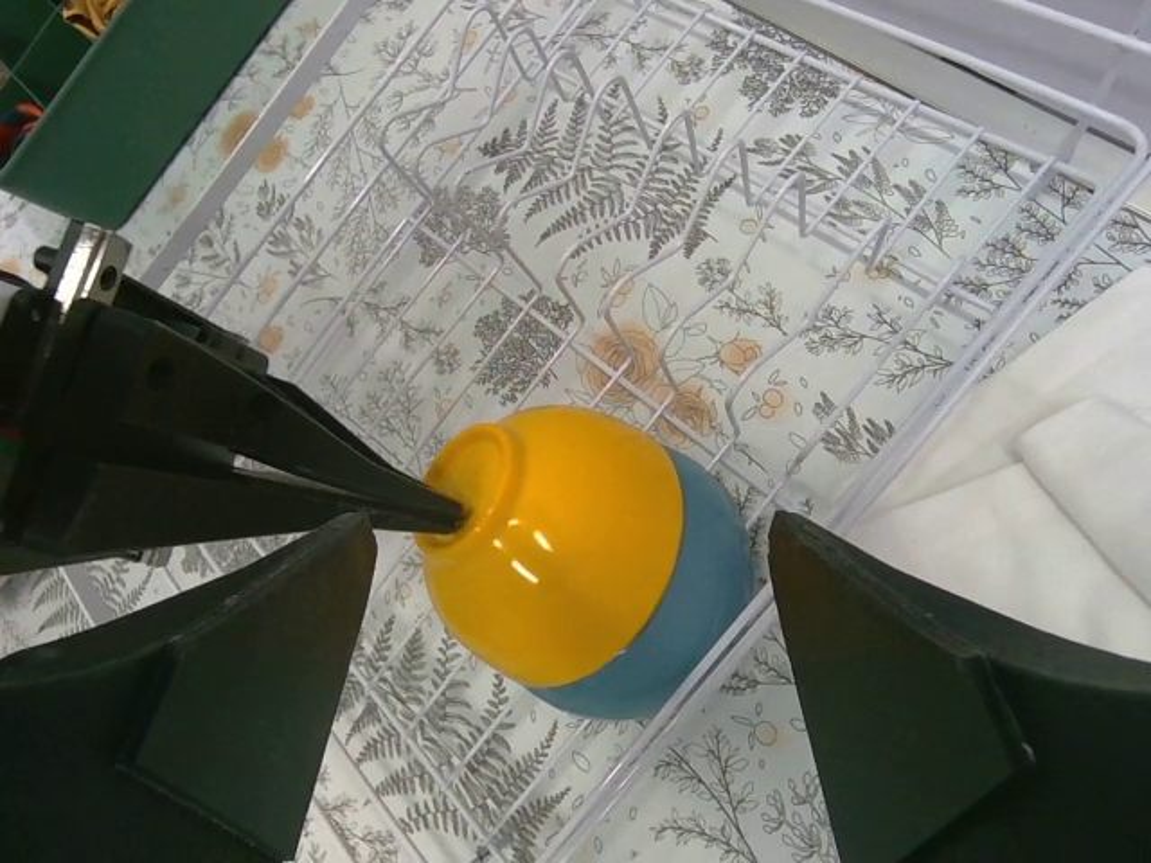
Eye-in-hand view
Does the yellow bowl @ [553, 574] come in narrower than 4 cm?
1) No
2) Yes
1
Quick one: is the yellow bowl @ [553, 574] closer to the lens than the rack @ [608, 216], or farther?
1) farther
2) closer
2
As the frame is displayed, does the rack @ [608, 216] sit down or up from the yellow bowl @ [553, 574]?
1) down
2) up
2
